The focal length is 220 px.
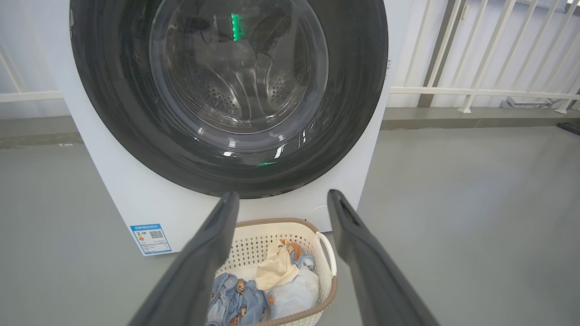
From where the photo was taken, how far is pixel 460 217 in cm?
73.5

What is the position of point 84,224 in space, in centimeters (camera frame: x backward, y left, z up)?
(-64.7, 61.7, -19.6)

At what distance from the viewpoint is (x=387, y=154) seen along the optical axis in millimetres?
1098

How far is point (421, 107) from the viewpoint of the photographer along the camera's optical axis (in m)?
1.587

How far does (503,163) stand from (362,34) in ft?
3.912

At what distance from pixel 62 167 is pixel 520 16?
251.8cm

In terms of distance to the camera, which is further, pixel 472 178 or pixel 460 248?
pixel 472 178

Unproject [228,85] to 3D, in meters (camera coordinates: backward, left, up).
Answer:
(-0.422, 0.116, 0.141)

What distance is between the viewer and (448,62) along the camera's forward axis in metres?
1.376

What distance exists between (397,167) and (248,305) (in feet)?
2.733

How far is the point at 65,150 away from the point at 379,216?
56.37 inches

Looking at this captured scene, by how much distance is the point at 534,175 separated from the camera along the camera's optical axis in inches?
37.80

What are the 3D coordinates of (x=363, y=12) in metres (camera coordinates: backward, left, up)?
(-0.318, -0.106, 0.213)

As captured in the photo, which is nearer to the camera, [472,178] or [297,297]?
[297,297]

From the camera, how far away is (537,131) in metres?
1.425

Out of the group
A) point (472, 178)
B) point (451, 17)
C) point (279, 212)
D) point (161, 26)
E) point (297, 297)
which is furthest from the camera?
point (451, 17)

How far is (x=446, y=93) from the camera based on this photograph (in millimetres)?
1456

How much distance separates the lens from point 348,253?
79mm

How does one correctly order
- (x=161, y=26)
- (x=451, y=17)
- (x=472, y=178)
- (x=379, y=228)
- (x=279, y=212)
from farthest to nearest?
(x=451, y=17) > (x=472, y=178) > (x=379, y=228) > (x=279, y=212) > (x=161, y=26)

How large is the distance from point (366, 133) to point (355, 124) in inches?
3.44

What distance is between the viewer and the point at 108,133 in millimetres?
375

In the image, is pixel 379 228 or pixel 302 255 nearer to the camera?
pixel 302 255

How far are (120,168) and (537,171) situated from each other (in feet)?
5.221
